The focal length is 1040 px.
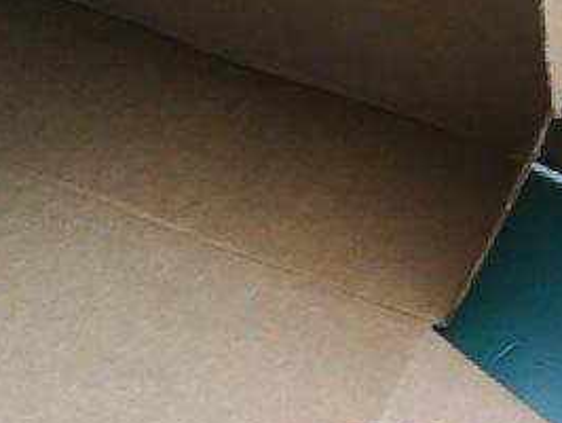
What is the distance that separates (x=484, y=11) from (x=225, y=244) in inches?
5.09

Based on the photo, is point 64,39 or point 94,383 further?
point 64,39

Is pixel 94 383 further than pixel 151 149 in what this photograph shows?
No

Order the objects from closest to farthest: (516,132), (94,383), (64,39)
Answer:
(94,383), (516,132), (64,39)

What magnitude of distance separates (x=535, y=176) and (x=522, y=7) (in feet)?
0.279

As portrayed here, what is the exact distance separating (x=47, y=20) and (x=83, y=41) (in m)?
0.022

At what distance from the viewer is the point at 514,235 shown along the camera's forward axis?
401 millimetres

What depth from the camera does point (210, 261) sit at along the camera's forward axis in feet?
1.292

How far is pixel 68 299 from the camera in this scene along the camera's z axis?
1.257 feet

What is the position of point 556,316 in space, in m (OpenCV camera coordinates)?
(0.101, 0.038, 0.376)

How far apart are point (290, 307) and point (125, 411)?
0.225 feet

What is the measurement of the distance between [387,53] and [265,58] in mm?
63

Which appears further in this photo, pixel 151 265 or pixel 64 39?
pixel 64 39

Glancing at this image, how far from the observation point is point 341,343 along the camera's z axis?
1.210ft

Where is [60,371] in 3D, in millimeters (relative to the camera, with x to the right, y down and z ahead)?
(-75, 54, 363)

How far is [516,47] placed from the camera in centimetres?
37.8

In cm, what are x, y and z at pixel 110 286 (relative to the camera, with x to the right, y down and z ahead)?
(-6.1, 2.7, 38.7)

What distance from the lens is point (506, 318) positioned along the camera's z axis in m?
0.375

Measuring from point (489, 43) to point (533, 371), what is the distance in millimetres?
121

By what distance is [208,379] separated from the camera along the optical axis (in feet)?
1.182

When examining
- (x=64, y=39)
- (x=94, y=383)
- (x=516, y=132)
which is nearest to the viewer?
(x=94, y=383)

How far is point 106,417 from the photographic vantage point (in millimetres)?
351

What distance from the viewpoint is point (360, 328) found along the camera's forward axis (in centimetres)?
37.3
